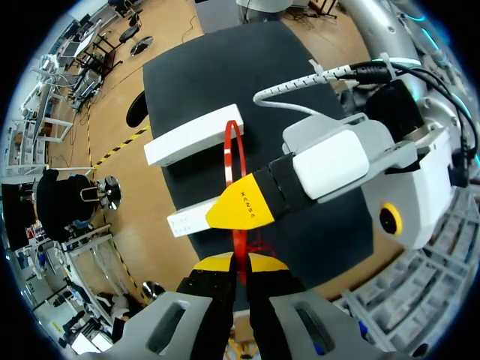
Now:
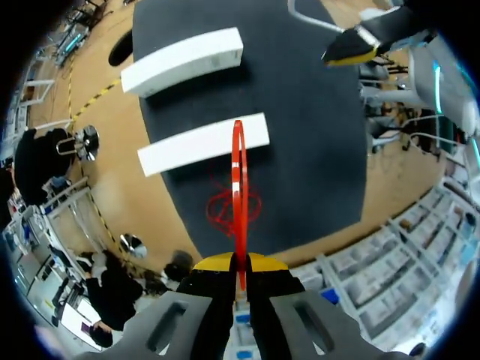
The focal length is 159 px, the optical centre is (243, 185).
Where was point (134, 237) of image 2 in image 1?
[157, 285]
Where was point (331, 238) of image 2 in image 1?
[354, 273]
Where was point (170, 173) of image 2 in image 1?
[195, 235]
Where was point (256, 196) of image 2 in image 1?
[270, 248]
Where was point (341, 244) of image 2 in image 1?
[366, 276]
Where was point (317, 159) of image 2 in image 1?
[322, 208]
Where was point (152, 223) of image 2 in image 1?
[175, 273]
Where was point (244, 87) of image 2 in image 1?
[250, 155]
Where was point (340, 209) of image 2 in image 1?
[351, 247]
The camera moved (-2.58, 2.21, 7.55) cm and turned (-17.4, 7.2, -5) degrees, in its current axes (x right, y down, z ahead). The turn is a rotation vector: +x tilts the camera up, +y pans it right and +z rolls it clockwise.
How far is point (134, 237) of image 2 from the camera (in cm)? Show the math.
In image 1: (157, 285)
Lens distortion: too large to triangulate
Depth ≈ 141.4 cm
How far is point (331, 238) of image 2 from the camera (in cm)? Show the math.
In image 1: (354, 273)
Lens distortion: too large to triangulate
Depth ≈ 161.8 cm
